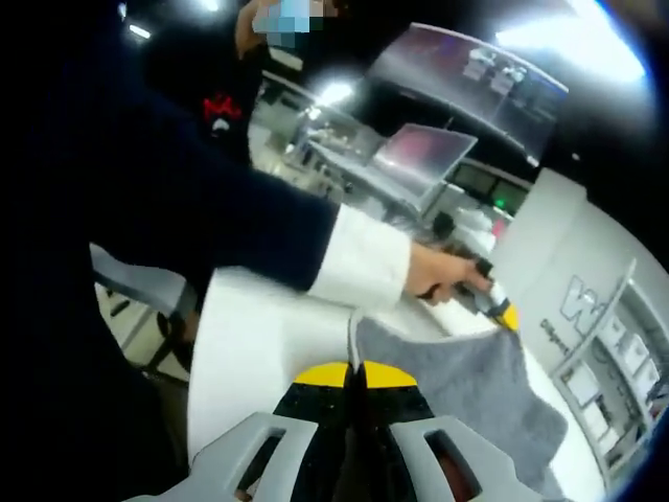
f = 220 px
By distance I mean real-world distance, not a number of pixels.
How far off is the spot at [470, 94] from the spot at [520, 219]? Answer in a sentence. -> The actual distance between the spot at [520, 219] and the spot at [470, 94] is close to 2496 mm.
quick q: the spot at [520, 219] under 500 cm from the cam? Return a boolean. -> true
